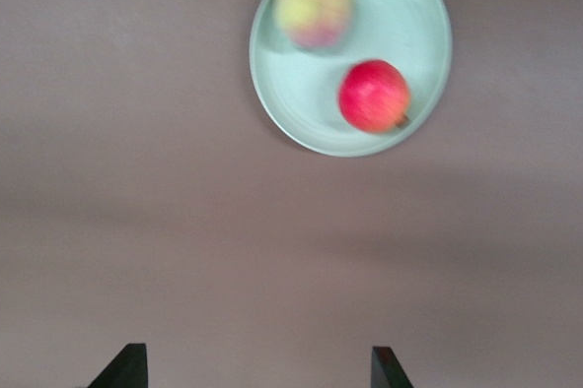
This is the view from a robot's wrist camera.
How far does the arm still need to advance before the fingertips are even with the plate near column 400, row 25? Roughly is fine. That'd be 31 cm.
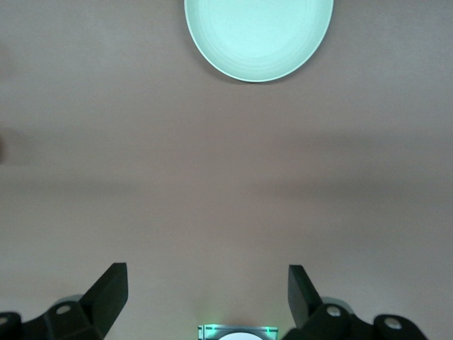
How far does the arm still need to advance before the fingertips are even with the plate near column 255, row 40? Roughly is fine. That'd be 32 cm.
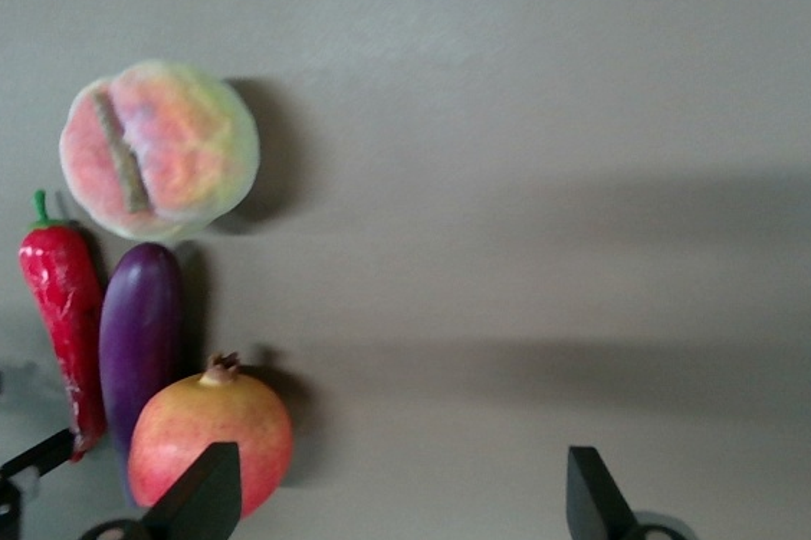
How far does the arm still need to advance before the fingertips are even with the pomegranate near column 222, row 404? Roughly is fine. That'd be 10 cm.
